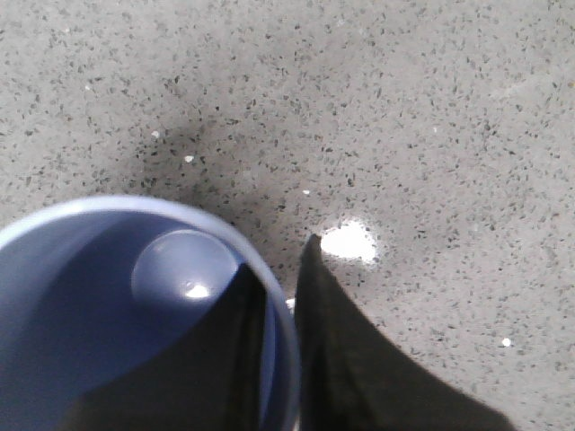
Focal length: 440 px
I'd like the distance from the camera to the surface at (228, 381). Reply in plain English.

From where the picture was taken, the surface at (228, 381) is about 6.2 cm away.

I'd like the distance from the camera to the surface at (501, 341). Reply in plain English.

From where the picture was taken, the surface at (501, 341) is about 20.4 cm away.

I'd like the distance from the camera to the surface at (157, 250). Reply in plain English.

From where the picture was taken, the surface at (157, 250) is about 18.5 cm away.

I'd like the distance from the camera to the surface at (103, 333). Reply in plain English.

From where the picture was taken, the surface at (103, 333) is about 14.5 cm away.

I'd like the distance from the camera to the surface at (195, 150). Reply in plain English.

From where the picture was taken, the surface at (195, 150) is about 19.7 cm away.

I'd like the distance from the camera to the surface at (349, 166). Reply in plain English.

From where the picture was taken, the surface at (349, 166) is about 20.1 cm away.

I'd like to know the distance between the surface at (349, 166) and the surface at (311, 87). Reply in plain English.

The direct distance between the surface at (349, 166) and the surface at (311, 87) works out to 4.0 cm.

